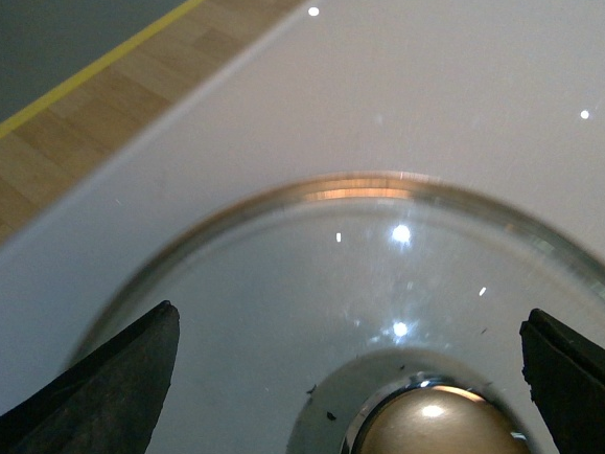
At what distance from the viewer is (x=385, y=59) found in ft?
0.899

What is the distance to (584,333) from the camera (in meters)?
0.162

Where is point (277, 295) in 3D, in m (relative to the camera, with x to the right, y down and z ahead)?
(-0.011, 0.029, 0.179)

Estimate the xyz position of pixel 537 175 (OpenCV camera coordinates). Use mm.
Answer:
(124, -27, 217)

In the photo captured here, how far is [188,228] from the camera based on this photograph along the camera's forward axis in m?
0.201

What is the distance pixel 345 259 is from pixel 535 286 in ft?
0.269

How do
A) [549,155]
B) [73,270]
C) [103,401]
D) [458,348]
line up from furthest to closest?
[549,155], [73,270], [458,348], [103,401]

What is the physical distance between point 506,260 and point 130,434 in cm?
16.2

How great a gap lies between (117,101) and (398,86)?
1355 millimetres

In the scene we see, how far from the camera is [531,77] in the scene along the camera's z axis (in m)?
0.263

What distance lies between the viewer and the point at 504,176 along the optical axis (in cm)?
21.6

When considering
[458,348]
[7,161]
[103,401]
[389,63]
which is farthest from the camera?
[7,161]

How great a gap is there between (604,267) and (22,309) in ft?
0.850

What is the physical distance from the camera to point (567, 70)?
266 millimetres

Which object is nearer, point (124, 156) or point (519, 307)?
point (519, 307)

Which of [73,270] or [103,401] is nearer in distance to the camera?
[103,401]

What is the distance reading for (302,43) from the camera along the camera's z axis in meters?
0.284

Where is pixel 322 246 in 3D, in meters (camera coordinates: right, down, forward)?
(0.009, 0.009, 0.190)

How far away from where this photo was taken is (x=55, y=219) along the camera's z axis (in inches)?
8.19

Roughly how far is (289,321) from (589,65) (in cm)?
26.1

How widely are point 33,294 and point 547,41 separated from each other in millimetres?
344

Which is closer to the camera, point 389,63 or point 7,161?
point 389,63

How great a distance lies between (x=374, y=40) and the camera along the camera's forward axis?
0.936ft
